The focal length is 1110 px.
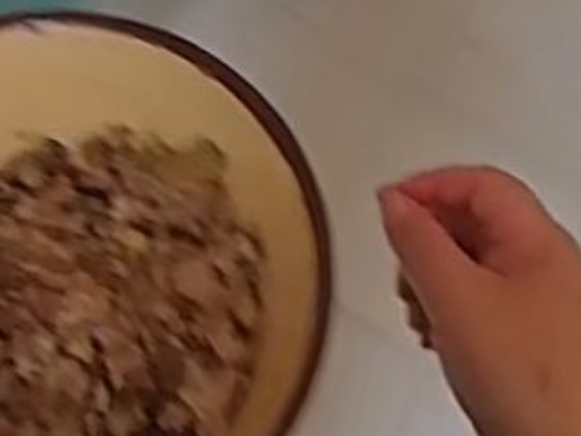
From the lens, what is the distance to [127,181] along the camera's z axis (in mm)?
394

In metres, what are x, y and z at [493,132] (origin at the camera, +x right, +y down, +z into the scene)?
(0.296, -0.126, 1.662)

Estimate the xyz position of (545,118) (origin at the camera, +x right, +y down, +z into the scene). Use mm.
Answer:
(370, -146, 1653)

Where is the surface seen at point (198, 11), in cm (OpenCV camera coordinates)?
(-12.6, -28.2, 150.8)

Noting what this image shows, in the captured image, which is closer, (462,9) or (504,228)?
(504,228)

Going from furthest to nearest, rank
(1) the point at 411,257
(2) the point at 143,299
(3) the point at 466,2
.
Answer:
(3) the point at 466,2, (1) the point at 411,257, (2) the point at 143,299

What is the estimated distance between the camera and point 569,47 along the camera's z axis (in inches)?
64.07

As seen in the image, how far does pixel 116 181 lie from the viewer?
0.40 metres

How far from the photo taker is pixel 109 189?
39.5cm

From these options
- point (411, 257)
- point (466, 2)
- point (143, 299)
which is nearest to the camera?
point (143, 299)

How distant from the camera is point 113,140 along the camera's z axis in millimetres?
404

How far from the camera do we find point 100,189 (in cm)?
39.7

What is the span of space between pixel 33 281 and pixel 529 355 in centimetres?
16.8

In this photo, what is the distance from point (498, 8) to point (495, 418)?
50.88 inches

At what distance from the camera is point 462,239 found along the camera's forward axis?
0.43 meters

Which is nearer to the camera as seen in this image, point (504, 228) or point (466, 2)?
point (504, 228)

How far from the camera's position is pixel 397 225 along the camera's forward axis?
0.42m

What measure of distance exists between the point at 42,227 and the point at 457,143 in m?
1.33

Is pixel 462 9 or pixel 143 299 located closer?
pixel 143 299

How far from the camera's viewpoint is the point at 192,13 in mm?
1501

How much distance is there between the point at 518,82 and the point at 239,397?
1.35m

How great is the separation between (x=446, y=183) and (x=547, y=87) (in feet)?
4.16

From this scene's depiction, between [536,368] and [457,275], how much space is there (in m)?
0.04
